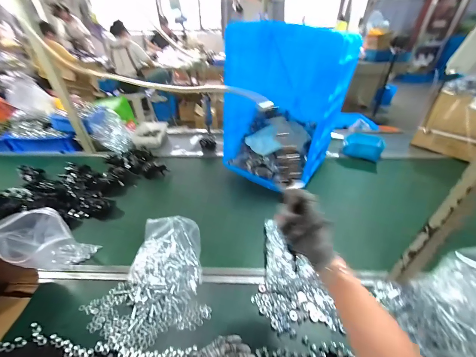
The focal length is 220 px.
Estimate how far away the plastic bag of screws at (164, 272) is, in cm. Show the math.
Opposite edges: (177, 216), (177, 329)
Real size ≈ 30.7 cm
Size in the image = 329 − 216 = 113 px
Depth = focal length × real size / size in the image = 220 × 30.7 / 113 = 59.8 cm
